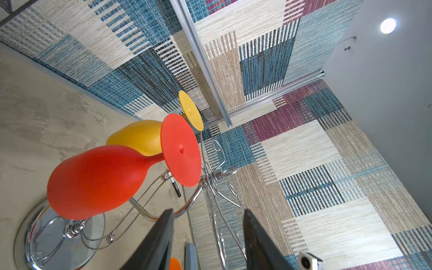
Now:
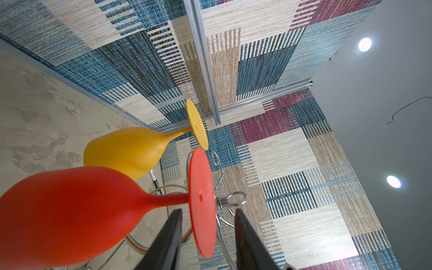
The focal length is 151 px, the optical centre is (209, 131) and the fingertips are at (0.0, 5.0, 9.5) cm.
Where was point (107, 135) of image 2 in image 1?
[123, 128]
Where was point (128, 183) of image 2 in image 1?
[131, 149]
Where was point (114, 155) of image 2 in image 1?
[126, 140]
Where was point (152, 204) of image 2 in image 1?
[148, 162]
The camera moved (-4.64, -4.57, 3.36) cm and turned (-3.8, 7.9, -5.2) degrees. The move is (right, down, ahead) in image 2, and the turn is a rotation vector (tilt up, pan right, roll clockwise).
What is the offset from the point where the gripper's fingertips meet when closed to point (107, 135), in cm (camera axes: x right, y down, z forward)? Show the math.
Match in image 1: (123, 128)
Lens distortion: small
With the camera's turn undone = (123, 128) rotated by (3.8, -7.9, 5.2) degrees = (93, 108)
Parallax in y = 108 - 135 = -27 px
Pixels from centre = 108 - 131 = -23 px
Depth = (focal length * move down - pixels from centre * move ahead) / parallax = (151 * (-4.57) - (-23) * 3.36) / (-27) = (-690.07 - (-77.28)) / (-27) = -612.79 / (-27) = 22.7 cm
Right of the camera = (x - centre x) * depth / focal length = (107 - 209) * 22.7 / 151 = -15.3 cm
Down from the camera = (y - centre y) * depth / focal length = (135 - 131) * 22.7 / 151 = 0.6 cm
From the fingertips = (right, down, depth) - fingertips = (-15.3, 0.6, 22.7) - (0.0, 5.0, 9.5) = (-15.3, -4.4, 13.2) cm
Between the fingers? no
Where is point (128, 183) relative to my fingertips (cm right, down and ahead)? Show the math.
Match in image 1: (131, 149)
Lens distortion: small
With the camera's turn undone = (131, 149) rotated by (3.8, -7.9, 5.2) degrees = (102, 131)
Parallax in y = 131 - 183 = -52 px
Pixels from centre = 131 - 131 = 0 px
Depth = (focal length * move down - pixels from centre * move ahead) / parallax = (151 * (-4.57) - 0 * 3.36) / (-52) = (-690.07 - 0) / (-52) = -690.07 / (-52) = 13.3 cm
Right of the camera ≈ -7.0 cm
Down from the camera ≈ 4.3 cm
From the fingertips = (right, down, depth) - fingertips = (-7.0, 4.3, 13.3) - (0.0, 5.0, 9.5) = (-7.0, -0.7, 3.8) cm
Between the fingers? no
